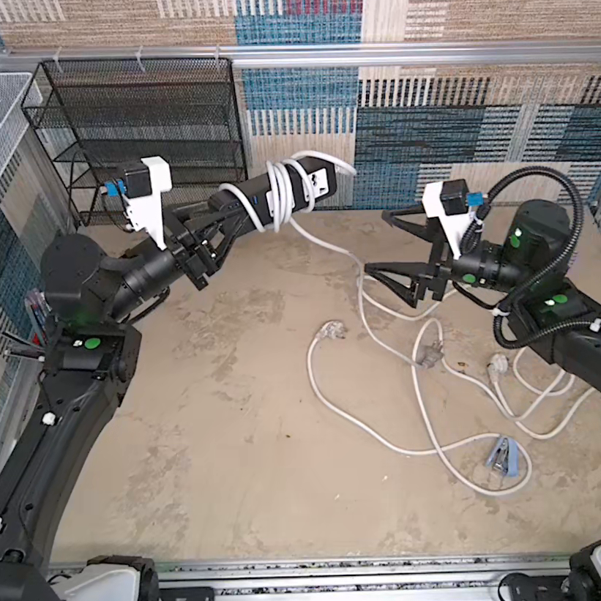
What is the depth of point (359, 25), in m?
0.938
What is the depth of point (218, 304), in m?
1.081
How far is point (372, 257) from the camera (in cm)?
115.6
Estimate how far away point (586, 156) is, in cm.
117.1
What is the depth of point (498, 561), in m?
0.824
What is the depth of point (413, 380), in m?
0.923
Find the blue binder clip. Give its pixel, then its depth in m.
(505, 457), 0.865 m
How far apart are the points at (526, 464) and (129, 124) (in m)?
0.937
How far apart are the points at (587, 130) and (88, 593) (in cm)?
113.2
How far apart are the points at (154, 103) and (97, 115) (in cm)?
11.6
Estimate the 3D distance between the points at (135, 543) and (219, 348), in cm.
34.1
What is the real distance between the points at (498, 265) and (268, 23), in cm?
57.0
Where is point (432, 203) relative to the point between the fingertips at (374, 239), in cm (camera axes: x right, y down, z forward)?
5.6, -3.7, -9.1
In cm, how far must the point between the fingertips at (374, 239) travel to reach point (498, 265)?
15.6
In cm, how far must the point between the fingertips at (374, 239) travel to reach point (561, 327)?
24.5
